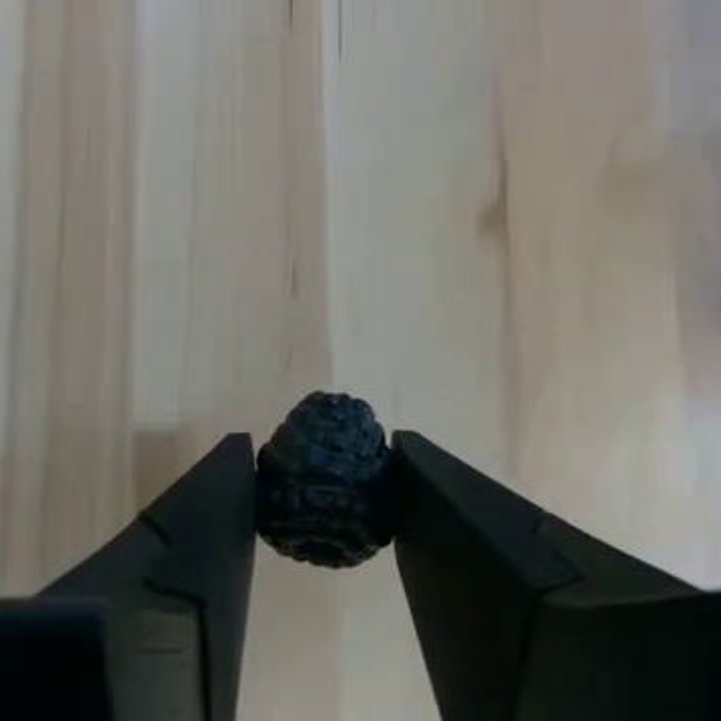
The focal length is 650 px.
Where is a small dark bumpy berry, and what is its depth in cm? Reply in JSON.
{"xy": [323, 477], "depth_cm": 9.2}
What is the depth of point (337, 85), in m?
0.156
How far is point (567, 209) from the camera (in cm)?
16.1
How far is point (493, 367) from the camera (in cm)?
15.2
